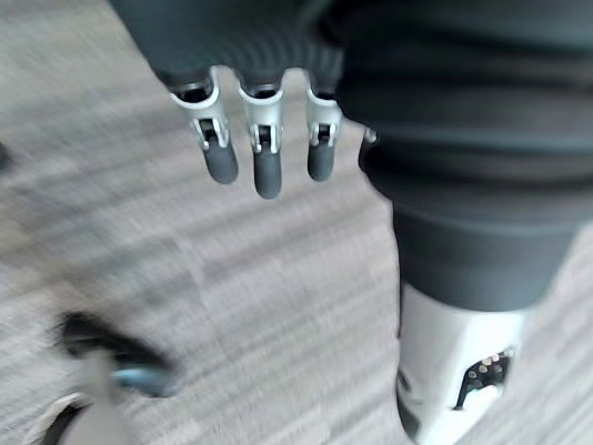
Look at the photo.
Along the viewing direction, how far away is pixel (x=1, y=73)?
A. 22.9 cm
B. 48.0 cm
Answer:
B
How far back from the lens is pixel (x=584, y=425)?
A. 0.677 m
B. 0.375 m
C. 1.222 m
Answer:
C
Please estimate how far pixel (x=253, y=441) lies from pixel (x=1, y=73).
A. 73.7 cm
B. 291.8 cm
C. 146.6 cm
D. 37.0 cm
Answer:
A
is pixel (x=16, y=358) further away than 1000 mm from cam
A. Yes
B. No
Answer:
B
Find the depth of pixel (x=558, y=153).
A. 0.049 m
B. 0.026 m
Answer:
A
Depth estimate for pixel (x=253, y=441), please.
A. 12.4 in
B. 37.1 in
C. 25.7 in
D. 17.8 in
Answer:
C
